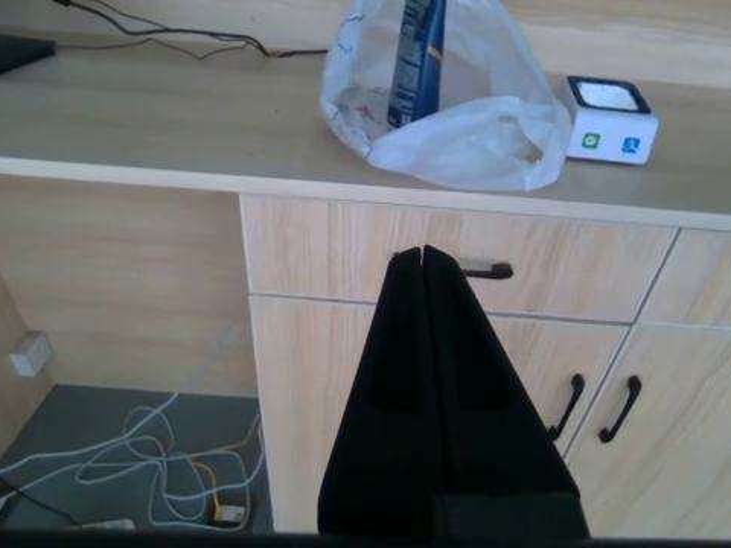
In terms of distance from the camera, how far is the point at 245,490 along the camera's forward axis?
1.21m

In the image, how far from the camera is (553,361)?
0.61 metres

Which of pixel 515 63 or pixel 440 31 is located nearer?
pixel 440 31

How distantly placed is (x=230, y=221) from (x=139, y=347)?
0.50 meters

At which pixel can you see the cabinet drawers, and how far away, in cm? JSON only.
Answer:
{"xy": [539, 267], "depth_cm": 52.9}

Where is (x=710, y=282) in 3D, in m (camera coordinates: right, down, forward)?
(0.377, 0.009, 0.527)

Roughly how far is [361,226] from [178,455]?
1022 millimetres

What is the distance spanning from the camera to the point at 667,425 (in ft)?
2.19

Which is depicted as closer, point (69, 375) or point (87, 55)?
point (87, 55)

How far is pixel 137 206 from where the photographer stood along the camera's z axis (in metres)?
1.08

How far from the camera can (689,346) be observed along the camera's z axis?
1.908 feet

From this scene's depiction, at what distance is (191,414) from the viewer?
4.494ft

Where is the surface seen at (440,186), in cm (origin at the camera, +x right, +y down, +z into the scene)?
(7.6, -8.3, 48.4)

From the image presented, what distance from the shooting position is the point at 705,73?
846 mm

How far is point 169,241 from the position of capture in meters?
1.13

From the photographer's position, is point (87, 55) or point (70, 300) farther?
point (70, 300)

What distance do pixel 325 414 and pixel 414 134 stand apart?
41.0 centimetres

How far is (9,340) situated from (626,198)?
1.37 meters
